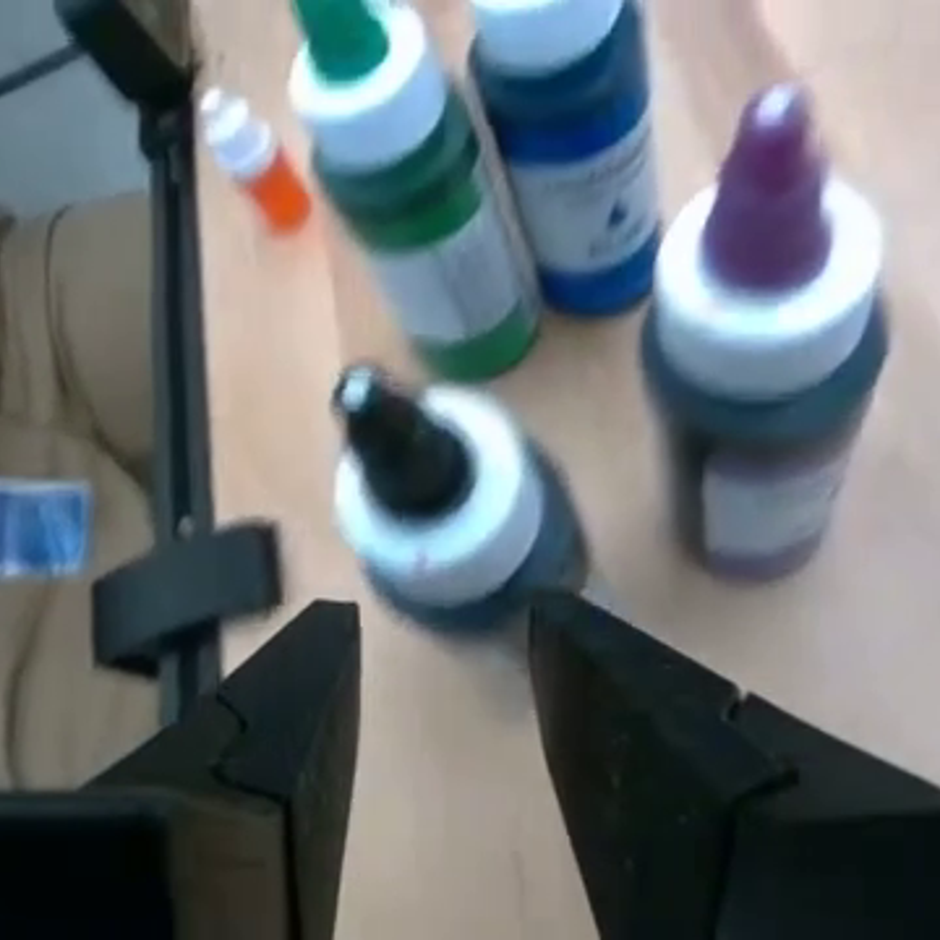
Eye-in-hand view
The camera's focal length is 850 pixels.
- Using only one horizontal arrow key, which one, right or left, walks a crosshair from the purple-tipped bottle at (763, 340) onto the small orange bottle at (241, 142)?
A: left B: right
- A
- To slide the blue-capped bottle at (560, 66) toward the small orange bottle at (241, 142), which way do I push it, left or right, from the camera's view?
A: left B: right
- A
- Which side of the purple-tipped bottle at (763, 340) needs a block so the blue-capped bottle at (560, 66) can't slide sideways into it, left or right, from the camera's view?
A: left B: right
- A
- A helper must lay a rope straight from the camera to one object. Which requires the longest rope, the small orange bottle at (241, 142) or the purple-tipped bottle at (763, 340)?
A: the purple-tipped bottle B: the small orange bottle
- B
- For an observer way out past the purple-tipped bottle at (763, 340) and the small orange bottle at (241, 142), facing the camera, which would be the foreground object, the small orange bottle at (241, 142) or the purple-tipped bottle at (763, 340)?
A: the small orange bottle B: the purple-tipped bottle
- A
